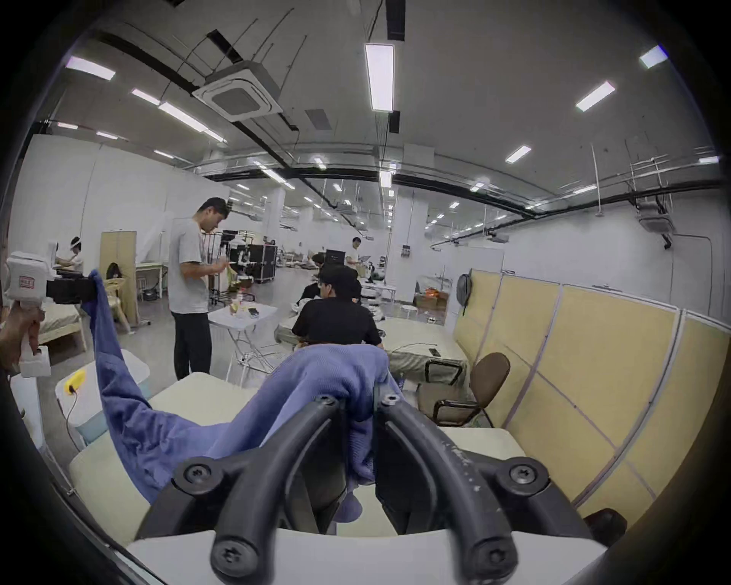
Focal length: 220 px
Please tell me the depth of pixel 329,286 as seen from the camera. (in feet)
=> 4.4 ft.
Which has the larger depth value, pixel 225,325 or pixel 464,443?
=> Pixel 225,325.
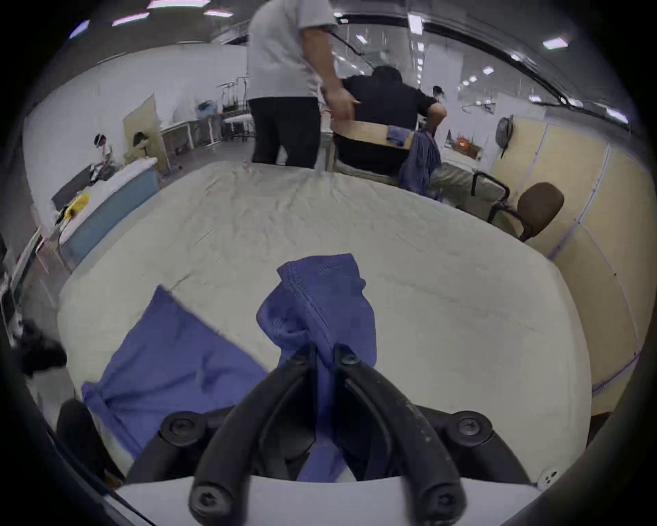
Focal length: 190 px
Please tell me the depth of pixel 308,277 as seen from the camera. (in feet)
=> 0.4 ft.
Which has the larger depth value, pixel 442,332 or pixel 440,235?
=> Pixel 440,235.
